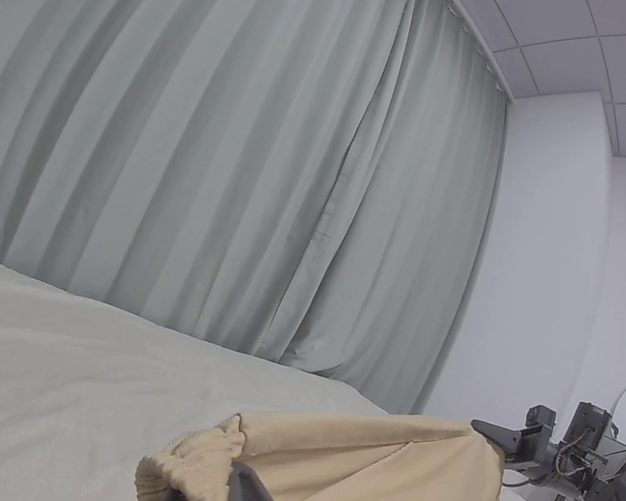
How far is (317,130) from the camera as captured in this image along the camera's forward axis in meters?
1.300

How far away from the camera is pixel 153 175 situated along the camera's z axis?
91.3 cm

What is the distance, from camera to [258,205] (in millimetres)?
1155

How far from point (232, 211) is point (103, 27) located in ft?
2.500

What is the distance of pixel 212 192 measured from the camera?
1.038 m

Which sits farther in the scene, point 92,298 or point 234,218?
point 234,218

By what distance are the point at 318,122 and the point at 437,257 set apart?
105.0cm

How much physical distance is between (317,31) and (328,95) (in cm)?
28.4

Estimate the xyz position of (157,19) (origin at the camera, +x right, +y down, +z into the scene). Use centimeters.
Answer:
(-44.7, -79.5, 85.6)

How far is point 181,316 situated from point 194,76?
0.835 metres

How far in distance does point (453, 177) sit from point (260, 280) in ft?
4.542

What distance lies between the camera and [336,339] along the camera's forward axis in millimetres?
1454

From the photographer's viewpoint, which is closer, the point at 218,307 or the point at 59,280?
the point at 59,280

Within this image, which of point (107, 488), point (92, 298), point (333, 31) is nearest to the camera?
point (107, 488)

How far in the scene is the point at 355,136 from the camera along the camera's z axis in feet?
4.668

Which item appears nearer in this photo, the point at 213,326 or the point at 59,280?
the point at 59,280

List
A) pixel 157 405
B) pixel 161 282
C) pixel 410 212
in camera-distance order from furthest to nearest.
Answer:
1. pixel 410 212
2. pixel 161 282
3. pixel 157 405

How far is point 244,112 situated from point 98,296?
0.813 metres

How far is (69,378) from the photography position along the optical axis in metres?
0.309

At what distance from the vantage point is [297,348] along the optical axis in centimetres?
136.1

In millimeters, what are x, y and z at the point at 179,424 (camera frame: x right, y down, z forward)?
(-174, 242, 367)

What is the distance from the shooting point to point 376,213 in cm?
152.3

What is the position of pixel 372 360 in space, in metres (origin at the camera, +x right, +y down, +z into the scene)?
(0.334, 0.571, 1.664)
